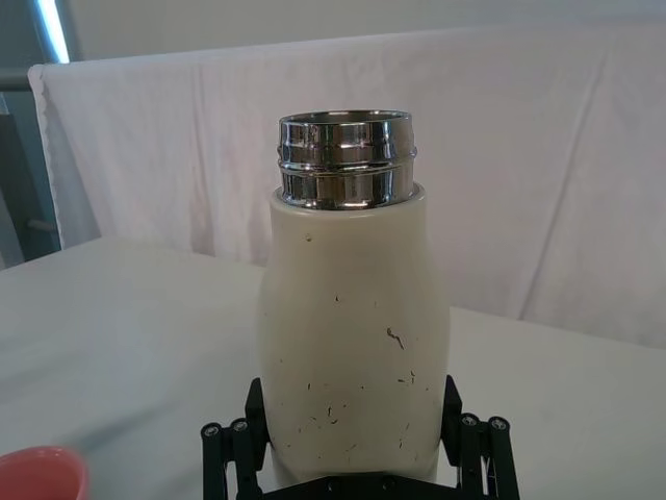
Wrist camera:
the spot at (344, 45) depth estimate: 20 inches
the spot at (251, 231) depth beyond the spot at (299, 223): 22 inches
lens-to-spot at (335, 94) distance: 21 inches
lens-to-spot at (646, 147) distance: 16 inches
